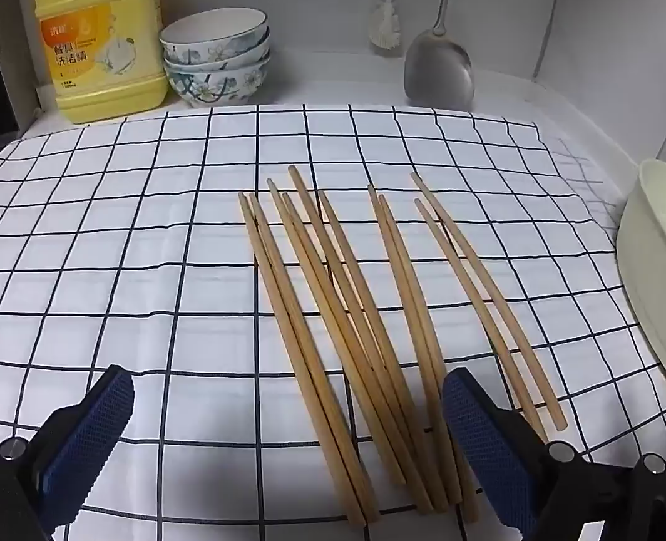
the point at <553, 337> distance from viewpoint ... 23.2 cm
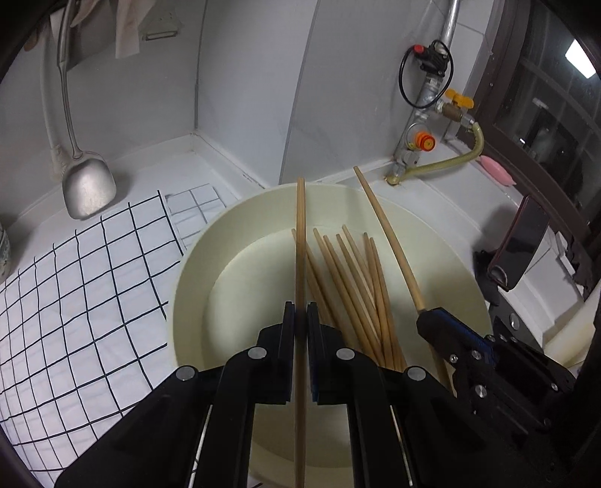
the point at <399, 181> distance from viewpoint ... 44.8 cm
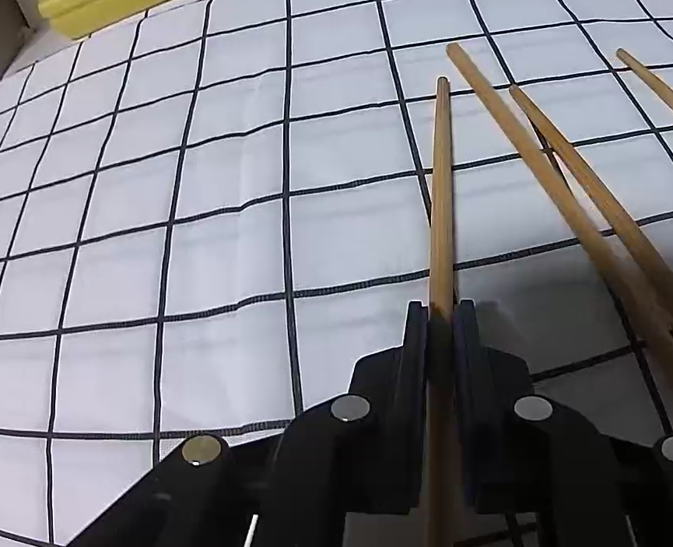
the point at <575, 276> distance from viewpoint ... 12.9 cm
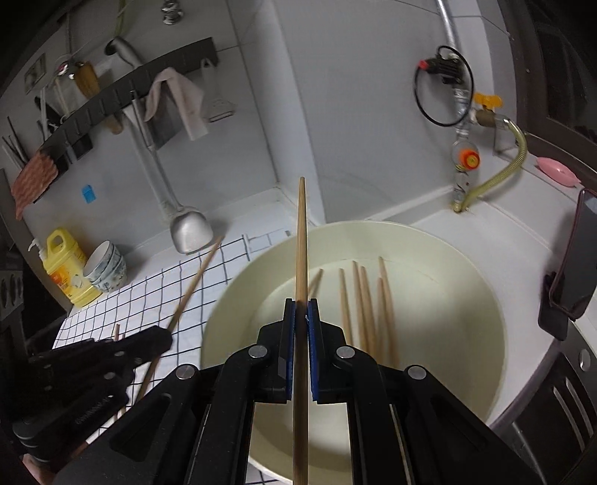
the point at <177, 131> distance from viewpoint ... 37.4 cm
